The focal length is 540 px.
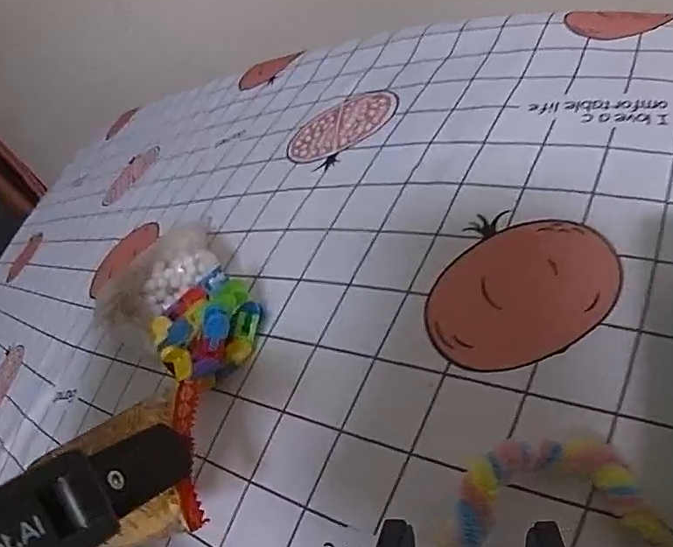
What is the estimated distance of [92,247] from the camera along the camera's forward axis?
1.412 feet

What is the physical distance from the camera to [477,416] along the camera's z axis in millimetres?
158

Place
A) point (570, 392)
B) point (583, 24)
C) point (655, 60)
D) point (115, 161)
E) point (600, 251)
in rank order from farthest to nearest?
point (115, 161) → point (583, 24) → point (655, 60) → point (600, 251) → point (570, 392)

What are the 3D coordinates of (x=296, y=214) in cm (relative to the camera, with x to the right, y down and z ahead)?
(-2.2, -3.1, 28.1)

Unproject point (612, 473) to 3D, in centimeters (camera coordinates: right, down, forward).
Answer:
(7.3, 5.3, 12.3)

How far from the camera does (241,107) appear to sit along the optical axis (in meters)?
0.43

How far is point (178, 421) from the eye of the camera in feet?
0.56

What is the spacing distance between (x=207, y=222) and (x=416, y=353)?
192mm

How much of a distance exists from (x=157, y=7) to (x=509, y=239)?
1.859 ft

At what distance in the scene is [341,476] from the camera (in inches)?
6.70

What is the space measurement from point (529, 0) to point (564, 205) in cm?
20.6

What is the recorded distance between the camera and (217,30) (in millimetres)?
530

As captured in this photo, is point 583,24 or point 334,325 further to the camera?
point 583,24

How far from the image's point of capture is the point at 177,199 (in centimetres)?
38.2

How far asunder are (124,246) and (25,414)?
141mm

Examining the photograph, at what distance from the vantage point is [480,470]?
14.6cm

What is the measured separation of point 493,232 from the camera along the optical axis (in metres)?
0.20

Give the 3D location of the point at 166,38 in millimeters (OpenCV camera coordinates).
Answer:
(-219, -294, 598)

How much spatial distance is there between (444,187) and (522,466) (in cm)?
13.4

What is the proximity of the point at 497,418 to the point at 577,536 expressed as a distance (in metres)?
0.04

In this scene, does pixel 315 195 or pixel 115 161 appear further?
pixel 115 161

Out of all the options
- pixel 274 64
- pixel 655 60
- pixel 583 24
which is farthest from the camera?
pixel 274 64
